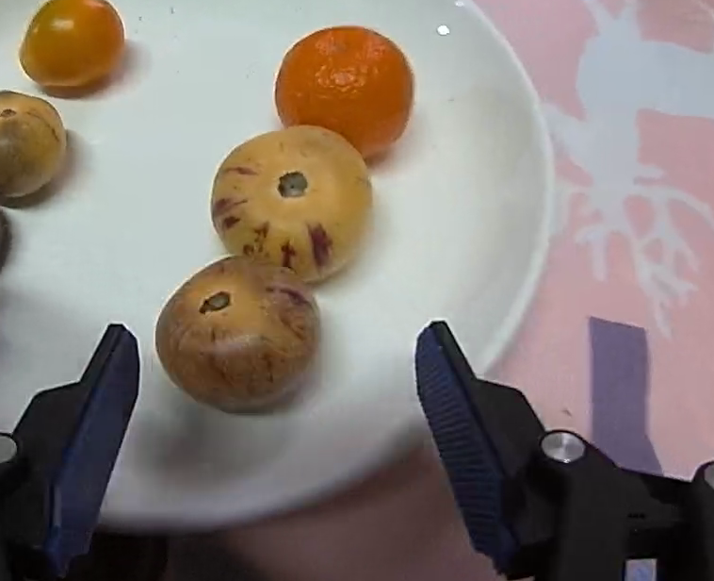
the point at 55,33 vs the speckled fruit @ 236,346 nearer camera:
the speckled fruit @ 236,346
depth reading for the point at 397,209:
19 centimeters
the point at 393,423 range from camera:
14 centimeters
camera depth of the point at 341,376:
16 centimeters
Euclidean the point at 397,209–the speckled fruit @ 236,346:
8 centimeters
nearer to lens (the point at 204,549 / the point at 113,436):
the point at 113,436
the point at 353,153 depth estimate:
16 centimeters
